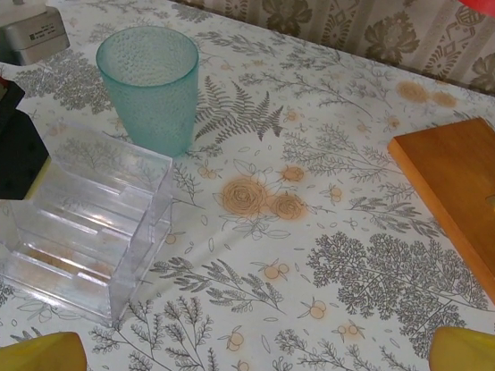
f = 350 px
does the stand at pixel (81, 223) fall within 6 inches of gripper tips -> No.
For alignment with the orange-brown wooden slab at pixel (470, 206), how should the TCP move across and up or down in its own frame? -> Right: 8.0 inches, down: 2.3 inches.
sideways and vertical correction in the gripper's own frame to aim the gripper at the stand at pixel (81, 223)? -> Left: 5.7 inches, down: 2.4 inches.
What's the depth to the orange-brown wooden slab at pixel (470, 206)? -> 12.7 inches.
